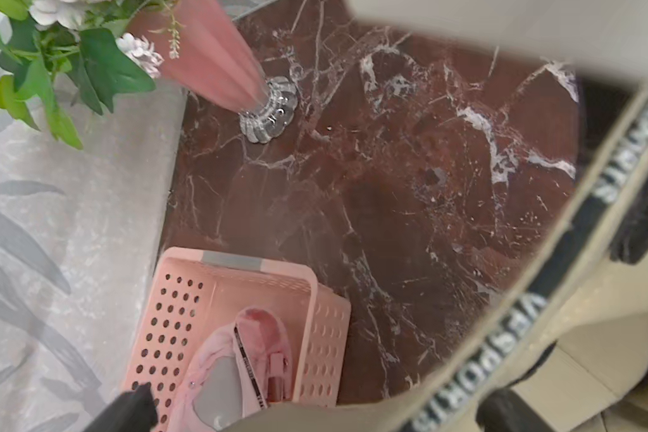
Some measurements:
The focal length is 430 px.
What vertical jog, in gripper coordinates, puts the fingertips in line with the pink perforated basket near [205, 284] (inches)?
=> 9.9 in down.
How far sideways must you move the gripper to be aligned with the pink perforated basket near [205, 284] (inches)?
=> 5.1 in to the left.
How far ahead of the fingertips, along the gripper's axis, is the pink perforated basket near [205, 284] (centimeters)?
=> 33.1 cm.
